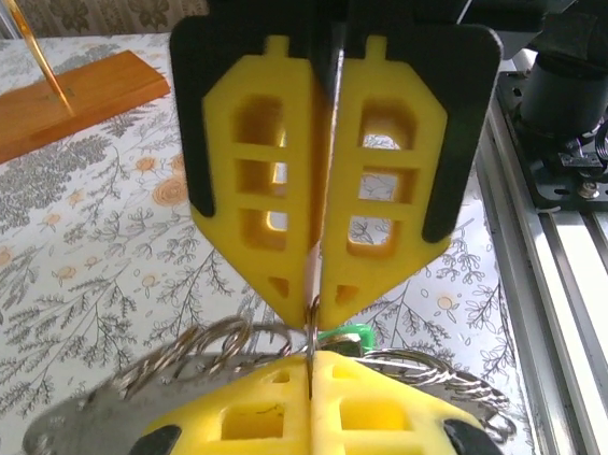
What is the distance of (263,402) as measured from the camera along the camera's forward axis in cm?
7.2

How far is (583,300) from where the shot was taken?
0.844 ft

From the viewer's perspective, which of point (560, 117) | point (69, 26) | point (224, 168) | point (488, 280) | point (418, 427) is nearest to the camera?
point (418, 427)

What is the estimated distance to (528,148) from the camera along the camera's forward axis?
346 millimetres

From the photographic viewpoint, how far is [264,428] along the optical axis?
7.4cm

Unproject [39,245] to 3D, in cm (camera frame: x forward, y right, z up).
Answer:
(33.3, -21.2, -1.5)

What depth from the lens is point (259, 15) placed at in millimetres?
72

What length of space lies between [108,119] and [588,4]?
444 millimetres

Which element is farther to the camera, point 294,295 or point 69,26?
point 69,26

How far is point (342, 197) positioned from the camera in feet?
0.268

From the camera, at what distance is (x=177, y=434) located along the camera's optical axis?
2.47 inches

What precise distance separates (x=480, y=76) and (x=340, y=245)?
40 mm

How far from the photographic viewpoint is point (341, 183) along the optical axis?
8.0cm

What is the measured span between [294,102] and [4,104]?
20.92 inches

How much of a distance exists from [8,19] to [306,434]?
2.870ft

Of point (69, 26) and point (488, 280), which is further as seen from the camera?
point (69, 26)

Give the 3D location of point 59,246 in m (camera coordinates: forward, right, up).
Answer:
(0.330, -0.194, -0.015)
